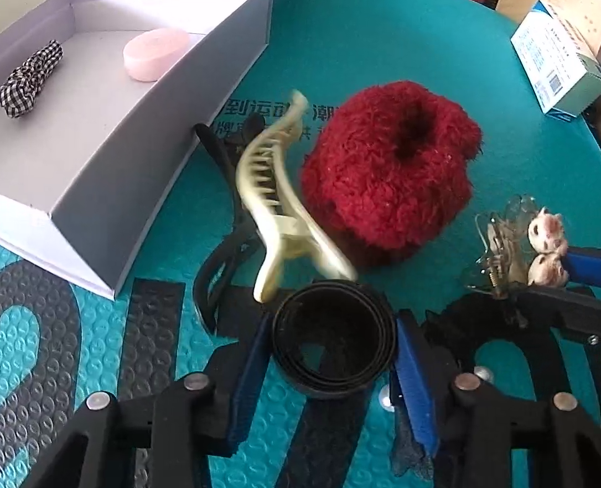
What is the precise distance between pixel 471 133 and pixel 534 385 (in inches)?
4.93

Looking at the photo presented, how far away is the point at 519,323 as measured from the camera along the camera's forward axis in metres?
0.137

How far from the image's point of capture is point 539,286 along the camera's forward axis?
11.4cm

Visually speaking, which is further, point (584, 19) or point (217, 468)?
point (584, 19)

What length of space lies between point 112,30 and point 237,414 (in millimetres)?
344

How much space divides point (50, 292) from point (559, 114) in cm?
41.8

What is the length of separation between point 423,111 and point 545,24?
25.5cm

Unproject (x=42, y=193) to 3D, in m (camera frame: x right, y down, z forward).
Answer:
(-0.150, -0.026, 0.153)

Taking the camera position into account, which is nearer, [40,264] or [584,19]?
[40,264]

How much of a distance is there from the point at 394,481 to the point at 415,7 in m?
0.386

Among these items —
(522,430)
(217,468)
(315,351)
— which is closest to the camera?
(522,430)

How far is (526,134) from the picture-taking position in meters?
0.224

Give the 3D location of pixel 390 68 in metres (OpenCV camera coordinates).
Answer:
(0.070, -0.140, 0.239)

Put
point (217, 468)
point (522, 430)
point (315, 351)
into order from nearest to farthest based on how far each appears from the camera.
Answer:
point (522, 430), point (217, 468), point (315, 351)

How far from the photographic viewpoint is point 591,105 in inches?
10.74

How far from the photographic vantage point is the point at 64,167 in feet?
0.534

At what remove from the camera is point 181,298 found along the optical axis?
0.450 ft

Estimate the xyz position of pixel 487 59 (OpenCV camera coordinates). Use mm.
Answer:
(190, -190, 275)

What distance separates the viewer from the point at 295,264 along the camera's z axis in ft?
0.489

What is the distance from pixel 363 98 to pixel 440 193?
59mm

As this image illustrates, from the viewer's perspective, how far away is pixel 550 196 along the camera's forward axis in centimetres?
19.1

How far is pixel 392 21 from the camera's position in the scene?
273 millimetres
